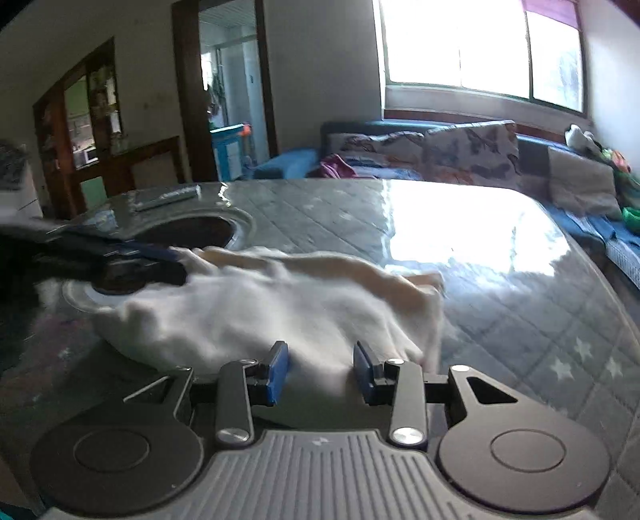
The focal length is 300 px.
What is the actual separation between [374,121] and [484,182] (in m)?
0.79

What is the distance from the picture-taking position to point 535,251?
0.29m

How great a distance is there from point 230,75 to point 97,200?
2.22m

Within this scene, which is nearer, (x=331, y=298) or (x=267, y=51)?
(x=331, y=298)

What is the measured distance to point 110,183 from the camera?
2164 millimetres

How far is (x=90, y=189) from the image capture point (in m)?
2.40

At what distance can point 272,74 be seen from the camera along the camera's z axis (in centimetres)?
164.7

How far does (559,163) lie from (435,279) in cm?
188.4

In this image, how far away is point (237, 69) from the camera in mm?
2973

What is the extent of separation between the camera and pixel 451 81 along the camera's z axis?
1902 mm

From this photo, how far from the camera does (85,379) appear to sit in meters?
0.17

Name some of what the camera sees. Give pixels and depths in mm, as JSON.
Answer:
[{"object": "remote", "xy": [168, 194], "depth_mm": 597}, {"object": "cloth", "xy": [260, 308], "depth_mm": 210}]

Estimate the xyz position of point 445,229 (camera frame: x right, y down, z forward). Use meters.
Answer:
(0.160, -0.063, 0.357)

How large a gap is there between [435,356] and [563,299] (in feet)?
0.56

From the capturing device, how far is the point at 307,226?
385mm

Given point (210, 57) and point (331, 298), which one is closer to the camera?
point (331, 298)

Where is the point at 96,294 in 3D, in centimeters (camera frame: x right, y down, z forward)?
(-27.0, 1.9, 28.1)
